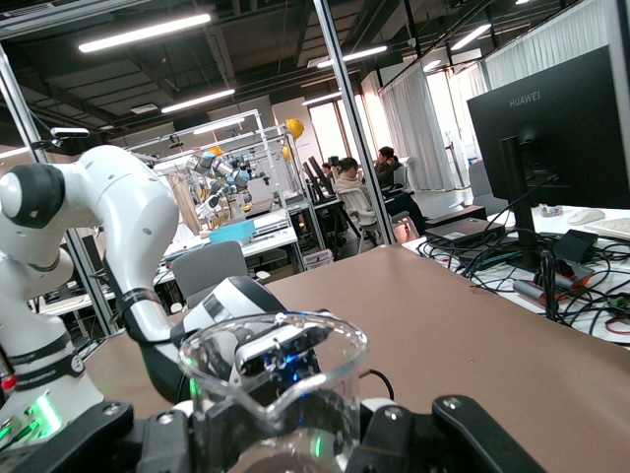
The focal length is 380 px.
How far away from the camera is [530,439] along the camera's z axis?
0.455 meters

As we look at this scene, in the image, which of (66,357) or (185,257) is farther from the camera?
(185,257)

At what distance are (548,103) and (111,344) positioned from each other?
5.010 ft

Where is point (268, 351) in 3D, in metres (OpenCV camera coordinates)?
(-0.016, 0.038, 0.126)

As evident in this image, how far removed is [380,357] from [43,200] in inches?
24.92

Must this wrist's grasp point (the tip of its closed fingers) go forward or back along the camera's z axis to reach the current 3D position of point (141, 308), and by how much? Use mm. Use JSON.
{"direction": "forward", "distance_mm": 345}

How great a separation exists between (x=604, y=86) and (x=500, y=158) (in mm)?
381

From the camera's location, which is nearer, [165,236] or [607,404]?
[607,404]

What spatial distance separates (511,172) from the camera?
93.0 centimetres

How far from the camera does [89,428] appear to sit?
0.308ft

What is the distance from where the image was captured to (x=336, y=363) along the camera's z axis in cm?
12.4

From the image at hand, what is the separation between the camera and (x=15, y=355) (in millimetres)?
772

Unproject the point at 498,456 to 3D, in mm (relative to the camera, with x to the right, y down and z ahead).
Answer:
(40, 48, 83)

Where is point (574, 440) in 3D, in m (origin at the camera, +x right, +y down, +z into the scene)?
(0.297, 0.234, 0.436)

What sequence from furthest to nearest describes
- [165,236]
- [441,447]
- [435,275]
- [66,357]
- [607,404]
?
[435,275]
[66,357]
[165,236]
[607,404]
[441,447]

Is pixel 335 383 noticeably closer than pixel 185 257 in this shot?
Yes

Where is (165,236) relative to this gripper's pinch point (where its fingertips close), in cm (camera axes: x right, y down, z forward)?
(-22.6, -6.2, 43.1)

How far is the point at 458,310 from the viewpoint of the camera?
0.832 metres

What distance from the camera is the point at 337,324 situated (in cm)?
13.8

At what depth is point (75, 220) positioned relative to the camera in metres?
0.650

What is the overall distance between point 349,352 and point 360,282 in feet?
3.598

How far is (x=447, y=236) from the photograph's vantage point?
1.272 meters

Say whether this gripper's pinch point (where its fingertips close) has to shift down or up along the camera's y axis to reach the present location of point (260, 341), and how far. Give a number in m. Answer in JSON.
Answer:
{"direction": "up", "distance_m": 0.025}

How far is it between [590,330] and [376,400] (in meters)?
0.657

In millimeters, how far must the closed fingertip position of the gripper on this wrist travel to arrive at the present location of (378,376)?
556

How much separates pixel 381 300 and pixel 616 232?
61.8 centimetres

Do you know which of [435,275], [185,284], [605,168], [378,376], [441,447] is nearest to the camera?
[441,447]
